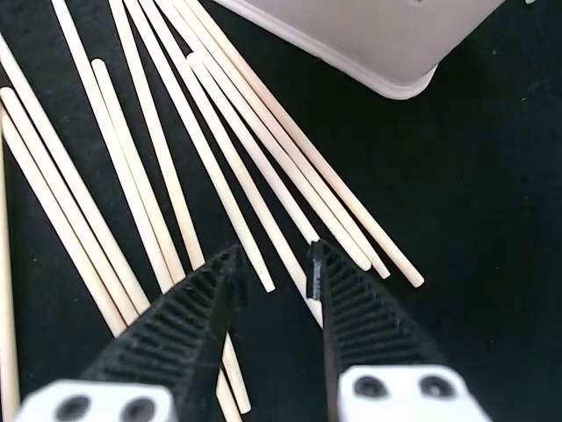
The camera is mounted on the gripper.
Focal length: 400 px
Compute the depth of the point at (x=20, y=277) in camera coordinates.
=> 163mm
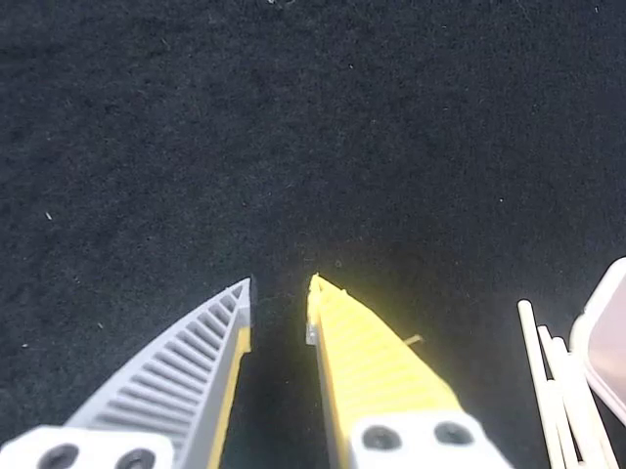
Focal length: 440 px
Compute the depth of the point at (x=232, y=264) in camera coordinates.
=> 169mm
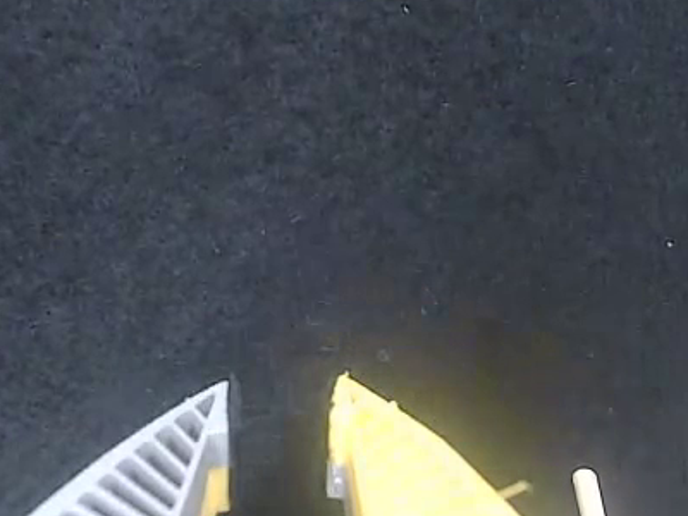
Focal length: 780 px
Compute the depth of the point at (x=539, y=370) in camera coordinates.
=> 196mm
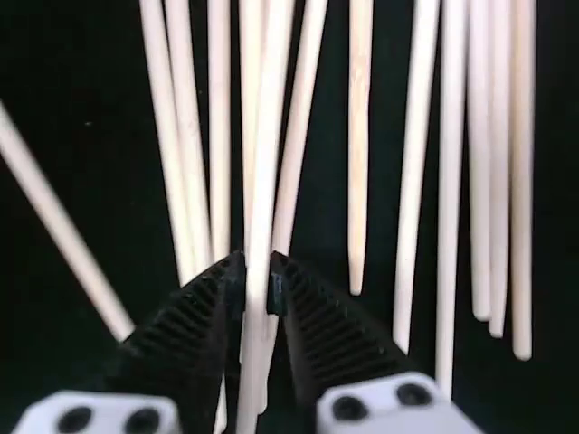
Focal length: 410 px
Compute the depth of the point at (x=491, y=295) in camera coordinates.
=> 140mm
